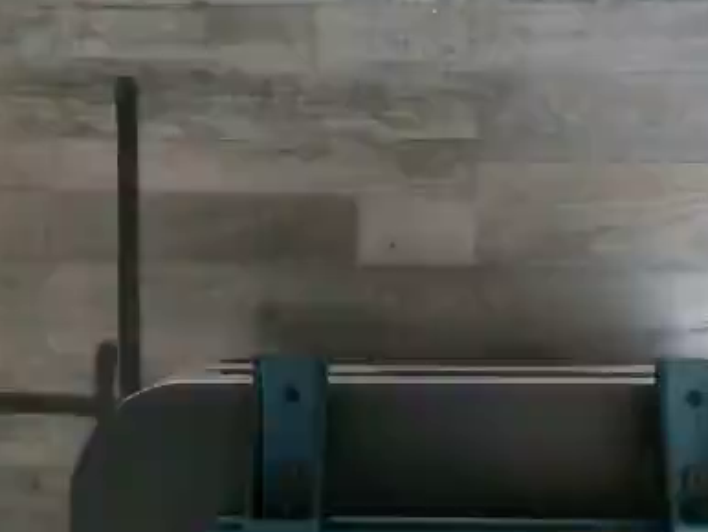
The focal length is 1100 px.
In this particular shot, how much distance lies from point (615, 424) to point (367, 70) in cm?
45.2

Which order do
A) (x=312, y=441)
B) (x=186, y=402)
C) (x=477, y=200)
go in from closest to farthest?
(x=312, y=441)
(x=186, y=402)
(x=477, y=200)

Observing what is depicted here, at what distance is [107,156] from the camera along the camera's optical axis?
3.304 feet

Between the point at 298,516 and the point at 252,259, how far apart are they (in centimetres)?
41.9

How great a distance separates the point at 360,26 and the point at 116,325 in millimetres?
347

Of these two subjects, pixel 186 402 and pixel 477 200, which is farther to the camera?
pixel 477 200

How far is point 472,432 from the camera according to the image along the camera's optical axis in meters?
0.658

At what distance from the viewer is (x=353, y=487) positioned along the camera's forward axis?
663 mm

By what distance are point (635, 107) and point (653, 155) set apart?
0.150ft

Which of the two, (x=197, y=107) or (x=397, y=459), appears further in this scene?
(x=197, y=107)

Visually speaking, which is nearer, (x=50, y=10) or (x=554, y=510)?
(x=554, y=510)

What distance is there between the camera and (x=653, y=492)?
0.650 meters

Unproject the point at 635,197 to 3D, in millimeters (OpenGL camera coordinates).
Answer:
(252, 61, -975)

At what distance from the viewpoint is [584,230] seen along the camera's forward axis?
97.8 centimetres

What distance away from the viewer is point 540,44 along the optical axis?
976 millimetres

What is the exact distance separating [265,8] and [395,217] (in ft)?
0.727

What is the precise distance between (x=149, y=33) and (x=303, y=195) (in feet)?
0.658

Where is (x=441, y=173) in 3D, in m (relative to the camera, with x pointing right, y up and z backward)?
(0.078, 0.083, -0.985)

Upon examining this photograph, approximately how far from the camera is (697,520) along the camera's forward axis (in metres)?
0.610

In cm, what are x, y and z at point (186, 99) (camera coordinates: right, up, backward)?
(-15.1, 15.0, -100.0)

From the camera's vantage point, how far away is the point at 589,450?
0.653m

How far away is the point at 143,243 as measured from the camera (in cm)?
100.8

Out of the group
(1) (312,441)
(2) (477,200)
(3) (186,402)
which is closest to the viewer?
(1) (312,441)
